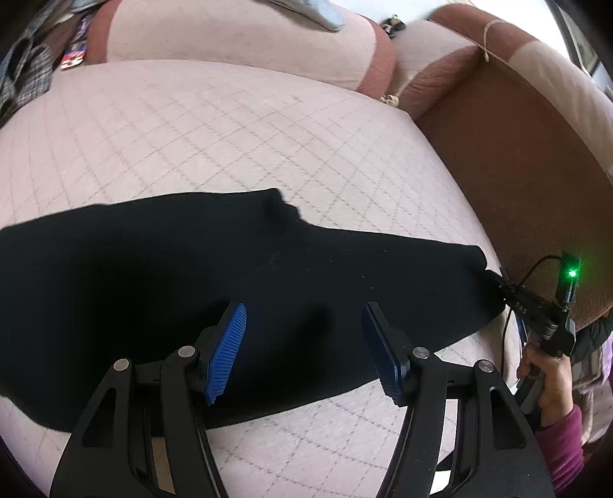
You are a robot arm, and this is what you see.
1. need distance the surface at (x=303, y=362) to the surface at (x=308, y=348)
0.4 inches
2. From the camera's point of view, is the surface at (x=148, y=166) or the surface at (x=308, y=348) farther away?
the surface at (x=148, y=166)
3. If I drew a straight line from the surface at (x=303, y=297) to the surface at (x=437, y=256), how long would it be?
6.9 inches
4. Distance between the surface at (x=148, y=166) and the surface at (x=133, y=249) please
4.1 inches
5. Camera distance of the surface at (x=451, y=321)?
7.9 inches
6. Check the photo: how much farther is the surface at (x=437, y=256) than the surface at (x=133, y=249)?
4.6 inches
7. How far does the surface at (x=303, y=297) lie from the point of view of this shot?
6.0 inches
